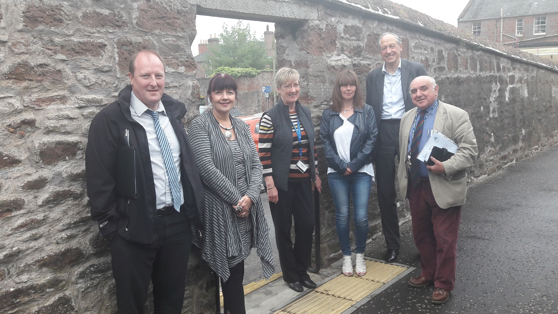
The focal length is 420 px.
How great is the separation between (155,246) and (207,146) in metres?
0.76

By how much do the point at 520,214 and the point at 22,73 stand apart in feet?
19.2

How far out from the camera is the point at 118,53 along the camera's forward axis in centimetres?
274

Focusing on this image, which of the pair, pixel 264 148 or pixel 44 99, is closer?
pixel 44 99

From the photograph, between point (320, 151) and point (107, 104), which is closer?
point (107, 104)

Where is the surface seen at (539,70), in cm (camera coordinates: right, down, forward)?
(624, -208, 1004)

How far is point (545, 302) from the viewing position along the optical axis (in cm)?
335

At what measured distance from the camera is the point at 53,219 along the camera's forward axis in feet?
7.97

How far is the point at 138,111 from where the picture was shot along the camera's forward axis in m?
2.51

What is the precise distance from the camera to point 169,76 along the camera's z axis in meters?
3.02

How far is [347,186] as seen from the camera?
4130mm

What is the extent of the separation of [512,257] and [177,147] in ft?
11.7

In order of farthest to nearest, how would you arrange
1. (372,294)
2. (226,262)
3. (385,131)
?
(385,131), (372,294), (226,262)

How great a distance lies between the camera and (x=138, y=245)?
249 cm

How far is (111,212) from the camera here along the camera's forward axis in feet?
7.68

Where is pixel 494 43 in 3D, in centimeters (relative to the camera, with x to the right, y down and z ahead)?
(421, -222, 820)

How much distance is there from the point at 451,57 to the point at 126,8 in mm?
5350

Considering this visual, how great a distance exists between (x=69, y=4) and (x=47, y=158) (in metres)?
0.92

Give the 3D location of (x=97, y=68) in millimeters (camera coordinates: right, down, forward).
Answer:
(-1129, -548, 2626)

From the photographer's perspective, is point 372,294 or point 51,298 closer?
point 51,298

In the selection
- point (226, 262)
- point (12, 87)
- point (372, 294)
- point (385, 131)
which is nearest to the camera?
point (12, 87)

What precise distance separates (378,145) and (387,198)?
1.88 feet

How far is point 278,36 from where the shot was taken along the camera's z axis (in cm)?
463
